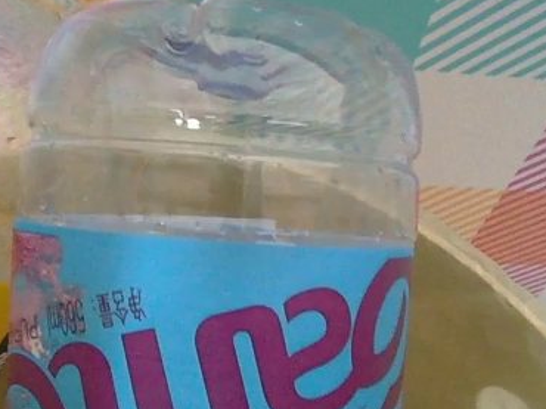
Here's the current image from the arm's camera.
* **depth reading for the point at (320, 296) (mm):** 79
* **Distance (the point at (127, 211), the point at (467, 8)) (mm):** 221
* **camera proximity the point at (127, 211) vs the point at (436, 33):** point at (127, 211)
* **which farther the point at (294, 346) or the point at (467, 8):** point at (467, 8)
